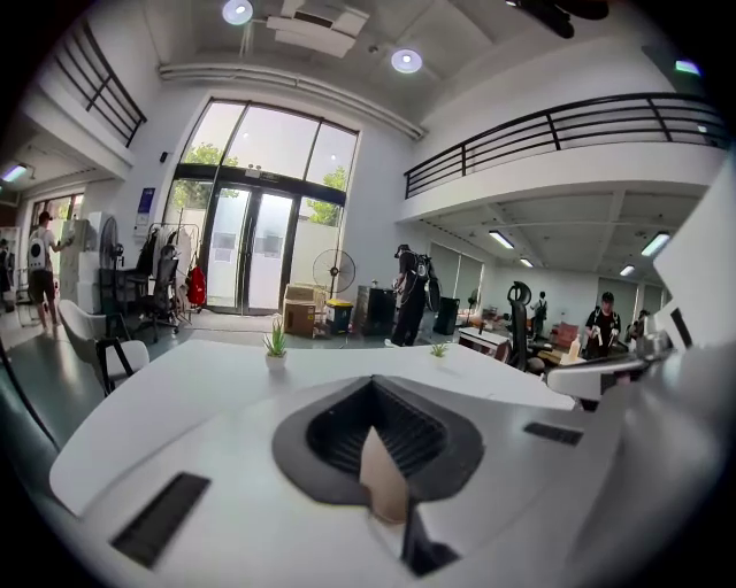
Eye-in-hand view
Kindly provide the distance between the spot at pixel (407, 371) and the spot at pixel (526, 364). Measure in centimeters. approximately 102.3 cm
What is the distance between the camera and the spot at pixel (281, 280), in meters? approximately 3.109 m
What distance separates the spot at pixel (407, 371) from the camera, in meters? approximately 0.524 m
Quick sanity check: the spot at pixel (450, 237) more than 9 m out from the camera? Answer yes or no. no
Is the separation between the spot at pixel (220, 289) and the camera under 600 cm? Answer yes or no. yes
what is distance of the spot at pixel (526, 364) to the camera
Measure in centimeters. approximately 88.4 cm
